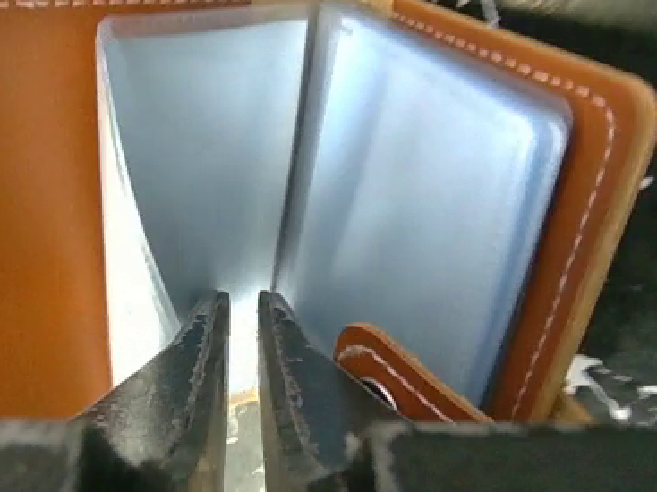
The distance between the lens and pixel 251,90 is 13.0 centimetres.
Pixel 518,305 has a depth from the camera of 11.2 centimetres.
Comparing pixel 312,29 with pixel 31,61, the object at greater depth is pixel 312,29.
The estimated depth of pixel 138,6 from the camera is 10.8 centimetres.
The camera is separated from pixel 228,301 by 14.0 centimetres.
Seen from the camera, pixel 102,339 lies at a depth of 13.6 centimetres.
